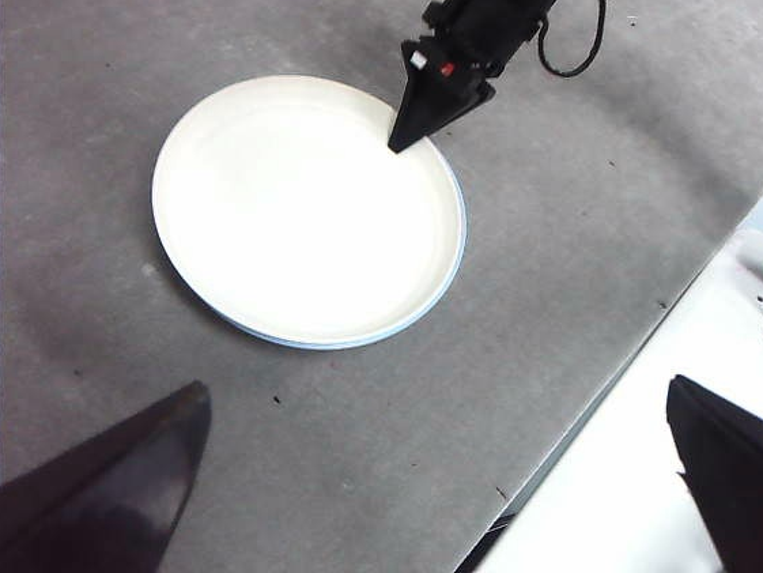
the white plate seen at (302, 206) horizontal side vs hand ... Left.
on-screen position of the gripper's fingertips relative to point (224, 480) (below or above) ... Above.
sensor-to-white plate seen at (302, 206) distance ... 47.0 cm.
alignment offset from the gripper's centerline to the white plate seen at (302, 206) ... Left 10.7 cm, down 6.4 cm.
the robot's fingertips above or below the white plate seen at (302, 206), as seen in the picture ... Below.
